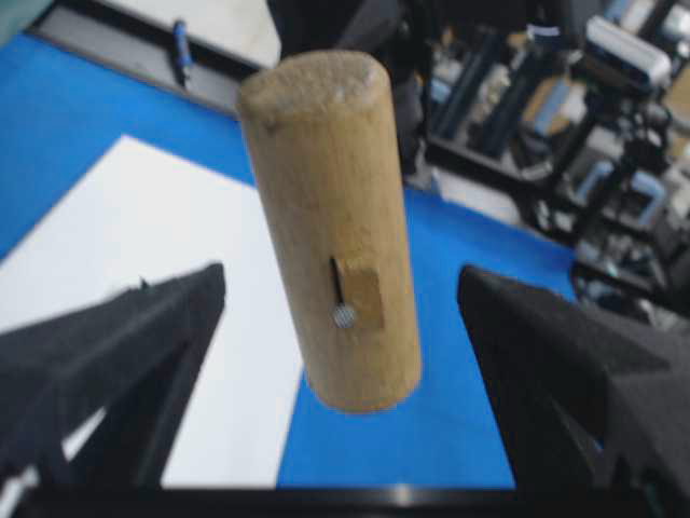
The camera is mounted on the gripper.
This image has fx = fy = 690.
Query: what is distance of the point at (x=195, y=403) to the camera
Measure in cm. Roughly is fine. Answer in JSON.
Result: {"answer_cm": 45}
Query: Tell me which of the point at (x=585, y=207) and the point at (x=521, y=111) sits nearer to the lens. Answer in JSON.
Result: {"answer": "point at (x=585, y=207)"}
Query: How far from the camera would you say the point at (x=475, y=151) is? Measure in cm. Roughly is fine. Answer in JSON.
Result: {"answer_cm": 202}
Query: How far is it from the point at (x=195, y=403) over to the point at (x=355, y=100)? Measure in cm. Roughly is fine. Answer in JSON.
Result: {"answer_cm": 32}
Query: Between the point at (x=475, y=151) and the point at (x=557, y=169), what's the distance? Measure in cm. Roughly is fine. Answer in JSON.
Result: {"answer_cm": 107}
